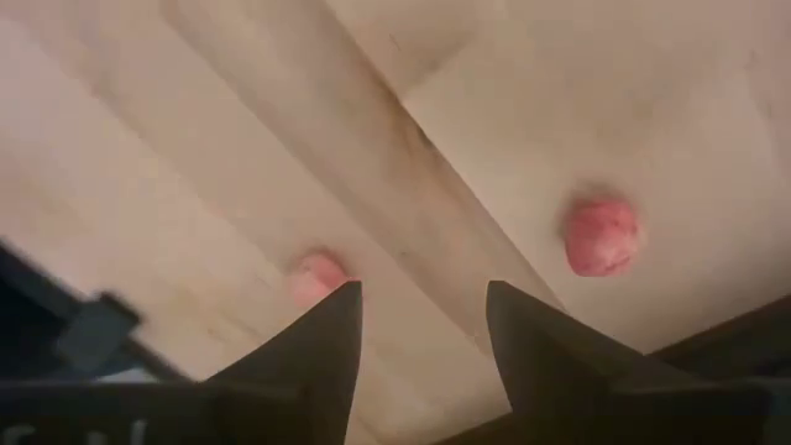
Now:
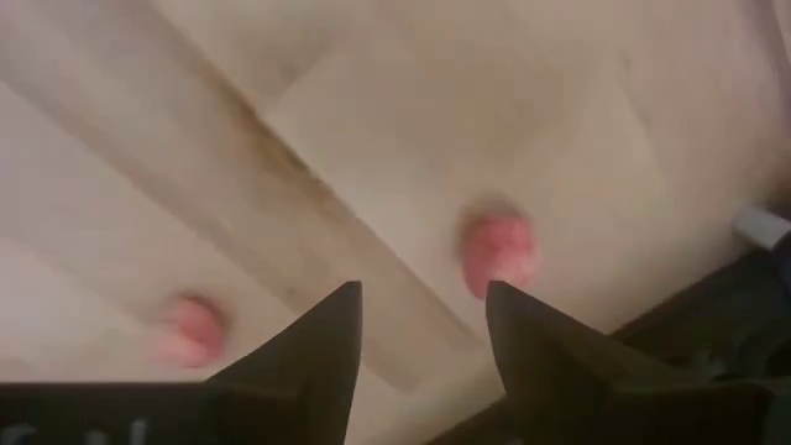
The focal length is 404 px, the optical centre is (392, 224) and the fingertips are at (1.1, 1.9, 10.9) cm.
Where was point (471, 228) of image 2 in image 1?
[576, 209]
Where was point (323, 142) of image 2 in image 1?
[450, 126]
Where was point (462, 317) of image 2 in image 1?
[556, 292]
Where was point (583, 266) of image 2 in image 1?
[690, 253]
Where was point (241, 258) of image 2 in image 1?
[368, 221]
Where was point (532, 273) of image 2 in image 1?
[633, 254]
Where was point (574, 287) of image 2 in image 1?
[676, 272]
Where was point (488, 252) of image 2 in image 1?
[592, 231]
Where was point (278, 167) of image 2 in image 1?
[409, 146]
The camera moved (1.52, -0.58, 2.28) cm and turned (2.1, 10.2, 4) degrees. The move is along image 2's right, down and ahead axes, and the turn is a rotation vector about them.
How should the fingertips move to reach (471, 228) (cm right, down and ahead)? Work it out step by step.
In image 1: (576, 209)
Lens distortion: small, but the shift is too small to rely on once the turn is undone
Estimated depth: about 15.9 cm
Right of the camera = (x - centre x) * depth / focal length = (471 - 392) * 15.9 / 404 = 3.1 cm
Down from the camera = (y - centre y) * depth / focal length = (228 - 224) * 15.9 / 404 = 0.2 cm
Offset = (right, down, depth) - fingertips = (3.1, 0.2, 15.9) - (1.1, 1.9, 10.9) = (2.0, -1.7, 5.0) cm
Between the fingers? no
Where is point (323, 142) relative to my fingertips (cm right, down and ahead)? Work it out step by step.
In image 1: (450, 126)
Lens distortion: small
Without the rotation = (450, 126) rotated by (-2.1, -10.2, -4) degrees = (371, 141)
Parallax in x = 371 - 323 = 48 px
Pixels from centre = 371 - 392 = -21 px
Depth = (focal length * move right - pixels from centre * move ahead) / parallax = (404 * 1.52 - (-21) * 2.28) / 48 = (614.08 - (-47.88)) / 48 = 661.96 / 48 = 13.8 cm
Right of the camera = (x - centre x) * depth / focal length = (323 - 392) * 13.8 / 404 = -2.4 cm
Down from the camera = (y - centre y) * depth / focal length = (142 - 224) * 13.8 / 404 = -2.8 cm
Offset = (right, down, depth) - fingertips = (-2.4, -2.8, 13.8) - (1.1, 1.9, 10.9) = (-3.5, -4.7, 2.9) cm
Between the fingers? no
